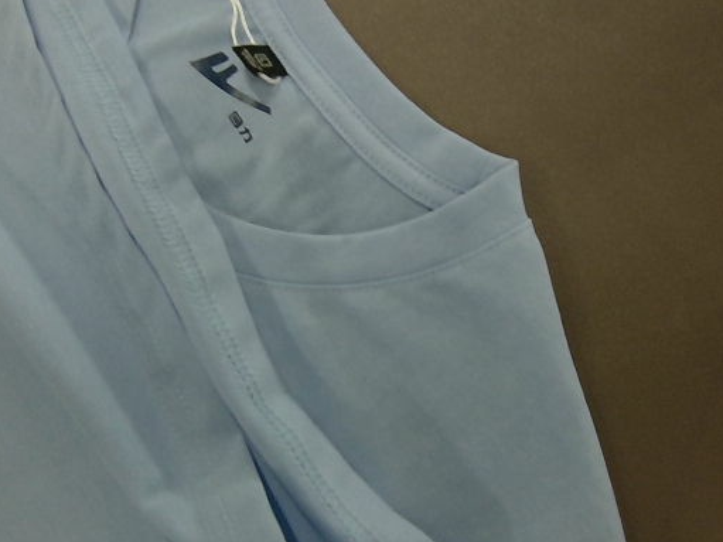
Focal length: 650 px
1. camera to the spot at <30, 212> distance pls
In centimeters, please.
The camera is 24.3 centimeters from the spot at <30, 212>.
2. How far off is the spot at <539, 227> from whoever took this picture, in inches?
Roughly 8.0 inches from the viewpoint.
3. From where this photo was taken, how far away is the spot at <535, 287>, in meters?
Around 0.199 meters.
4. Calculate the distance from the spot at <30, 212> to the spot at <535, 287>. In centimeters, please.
~18.4 centimeters
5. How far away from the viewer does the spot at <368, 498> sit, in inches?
7.8 inches, roughly.
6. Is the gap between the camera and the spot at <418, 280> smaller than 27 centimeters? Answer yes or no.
Yes.
